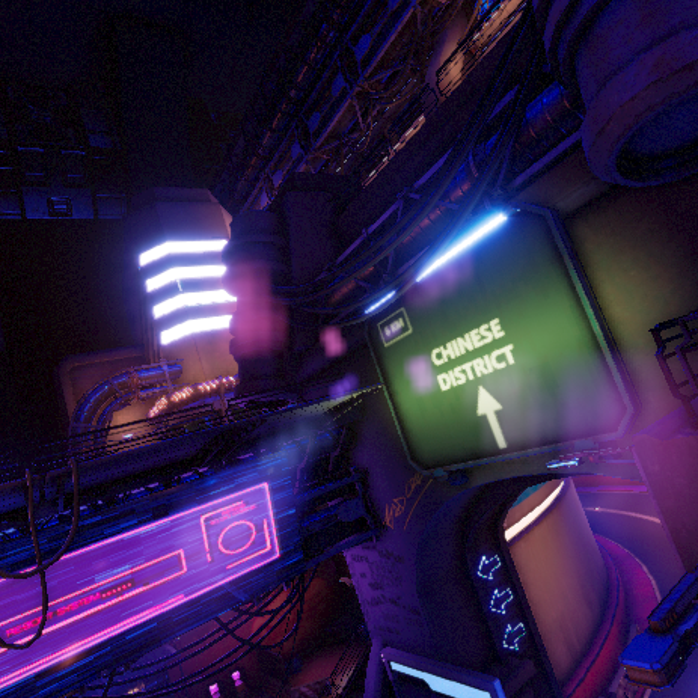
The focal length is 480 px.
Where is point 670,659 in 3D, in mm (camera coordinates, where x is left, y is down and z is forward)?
(-1809, 1749, 2604)

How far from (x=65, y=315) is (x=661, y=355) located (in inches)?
2880

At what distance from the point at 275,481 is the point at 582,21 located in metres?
14.2

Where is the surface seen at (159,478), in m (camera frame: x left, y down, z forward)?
(5.50, 3.79, 14.27)

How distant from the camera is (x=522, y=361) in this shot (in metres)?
11.8

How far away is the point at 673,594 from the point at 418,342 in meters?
11.8

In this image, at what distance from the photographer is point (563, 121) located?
439 inches

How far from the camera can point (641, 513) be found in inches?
1663

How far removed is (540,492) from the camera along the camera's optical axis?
23.8 meters

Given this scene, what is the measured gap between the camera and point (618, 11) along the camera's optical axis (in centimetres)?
693

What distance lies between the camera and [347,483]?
1865cm

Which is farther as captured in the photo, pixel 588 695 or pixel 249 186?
pixel 249 186

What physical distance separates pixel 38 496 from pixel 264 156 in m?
45.4

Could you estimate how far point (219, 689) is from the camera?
33.4 m

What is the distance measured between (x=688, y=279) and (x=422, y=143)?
11430 mm

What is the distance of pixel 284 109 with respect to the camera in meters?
45.5

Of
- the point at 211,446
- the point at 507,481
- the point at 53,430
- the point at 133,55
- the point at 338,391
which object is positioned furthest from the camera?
the point at 133,55

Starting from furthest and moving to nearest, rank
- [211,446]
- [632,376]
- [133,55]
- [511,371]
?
[133,55] > [211,446] > [511,371] > [632,376]

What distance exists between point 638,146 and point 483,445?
8304 mm

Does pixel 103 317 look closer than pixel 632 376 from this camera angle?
No

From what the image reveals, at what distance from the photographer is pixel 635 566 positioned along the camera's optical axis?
32.3 meters

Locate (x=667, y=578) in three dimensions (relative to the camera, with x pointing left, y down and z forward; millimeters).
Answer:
(-20227, 14572, 29485)
